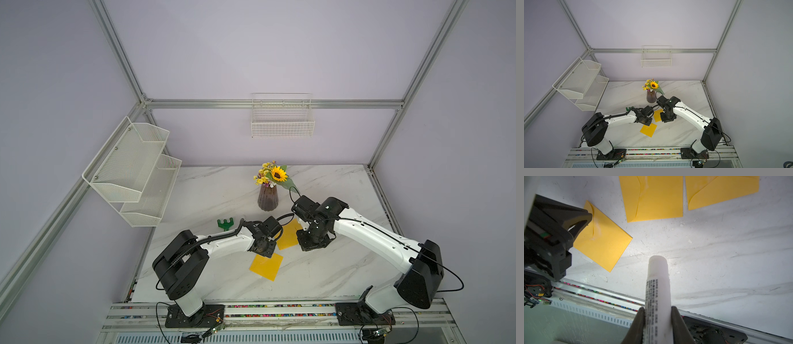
The nearer to the camera, of the glue stick @ column 657, row 278 and the spot at column 764, row 209, is the glue stick @ column 657, row 278.
Looking at the spot at column 545, row 312 and the spot at column 747, row 306, what sits nearer the lens is the spot at column 747, row 306.
The distance from the camera to the spot at column 749, row 182 is 6.0 inches.
Along the camera's viewing axis, the spot at column 639, row 260 is 8.8 inches out.
The range from the camera to the spot at column 730, row 284 is 9.1 inches.
The estimated depth of the spot at column 601, row 186 from the camera is 6.7 inches.
